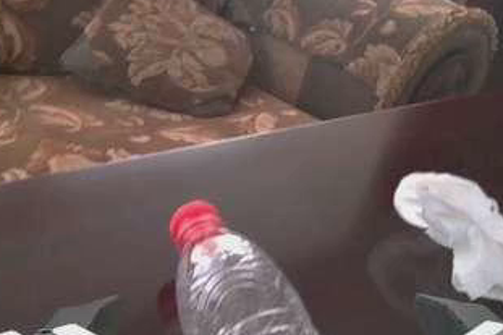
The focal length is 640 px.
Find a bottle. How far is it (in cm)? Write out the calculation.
Pixel: (238, 303)
Endpoints: (181, 326), (280, 269)
Size in the image = √((280 - 181)² + (326 - 269)²) = 114 px
Physical size ≈ 5.9 cm
Depth = focal length × physical size / size in the image = 640 × 5.9 / 114 = 33.1 cm
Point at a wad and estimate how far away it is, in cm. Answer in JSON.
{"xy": [460, 228], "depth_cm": 45.3}
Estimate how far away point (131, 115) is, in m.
1.32
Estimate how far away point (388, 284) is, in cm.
42.7
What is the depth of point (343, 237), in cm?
46.4
